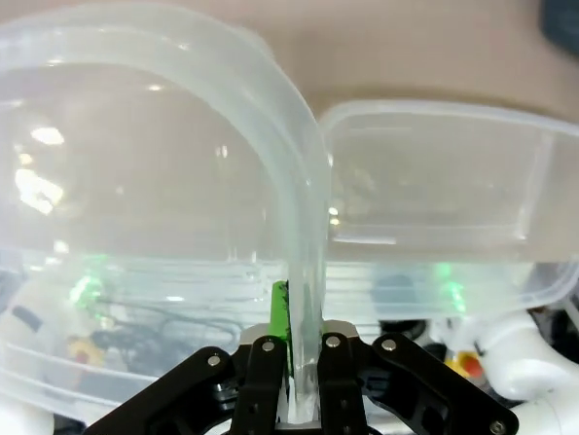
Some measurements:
Is pixel [532, 186] nearer to the point the photo was taken from than pixel [225, 30]? (Y/N)
N
Is pixel [370, 228] nearer to the point the photo was taken from than pixel [393, 89]? (Y/N)
N
How far does the camera sit from pixel [439, 256] (millimetres)? Don't use digits.
four hundred twenty millimetres
